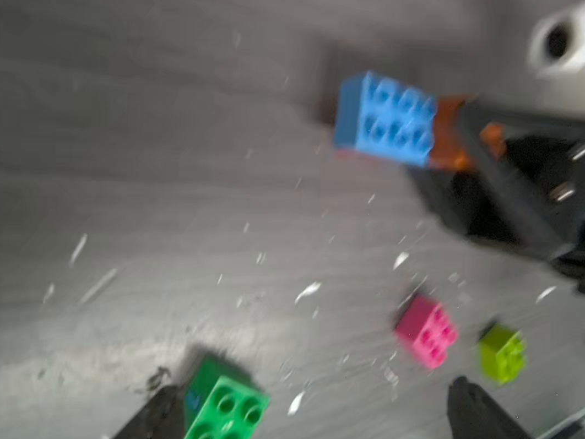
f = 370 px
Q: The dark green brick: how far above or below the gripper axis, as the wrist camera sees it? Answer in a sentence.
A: In tool coordinates, the vertical delta from the gripper's pointing axis to the dark green brick is 6.4 cm down.
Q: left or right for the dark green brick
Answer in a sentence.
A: To reach the dark green brick, the hand has to go left.
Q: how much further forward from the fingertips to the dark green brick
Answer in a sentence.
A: The axial distance from the jaws to the dark green brick is 4.1 cm.
